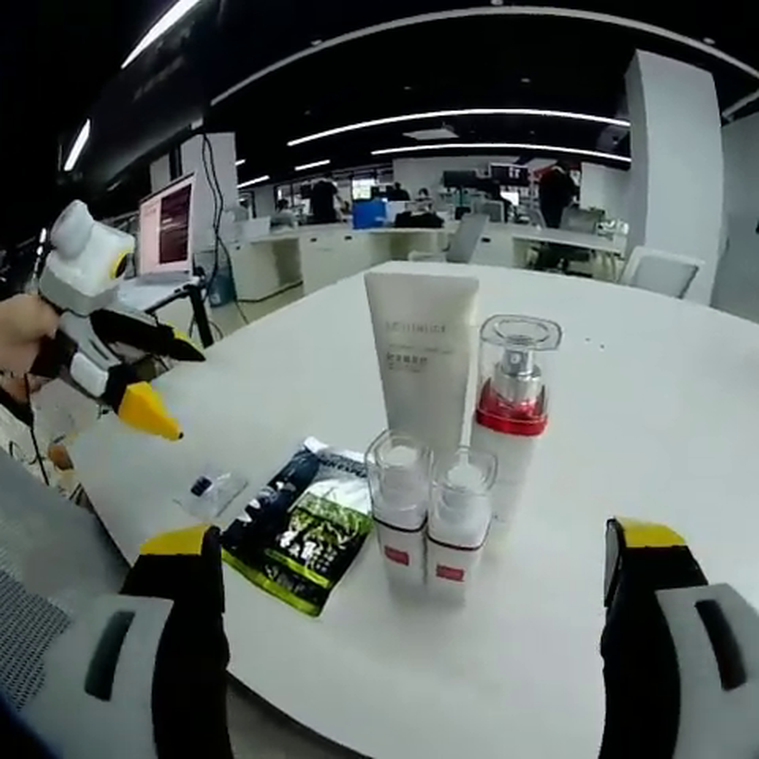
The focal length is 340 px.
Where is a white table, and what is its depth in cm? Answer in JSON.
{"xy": [669, 443], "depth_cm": 29.6}
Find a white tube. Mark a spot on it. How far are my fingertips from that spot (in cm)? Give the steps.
Where the fingertips would meet: pixel (439, 517), depth ≈ 12.8 cm
White tube: pixel (421, 370), depth ≈ 17.8 cm
Ahead = object depth − fingertip depth = 17.8 − 12.8 = 5.0 cm
Right of the fingertips ≈ -0.6 cm
Down from the fingertips ≈ -6.1 cm
Straight-line distance = √(ahead² + right² + down²) = √(5.0² + (-0.6)² + (-6.1)²) = 7.9 cm
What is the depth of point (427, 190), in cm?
542.9
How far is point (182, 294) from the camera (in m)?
0.57
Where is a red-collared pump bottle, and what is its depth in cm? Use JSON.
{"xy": [509, 416], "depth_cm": 15.9}
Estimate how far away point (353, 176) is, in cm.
525.9
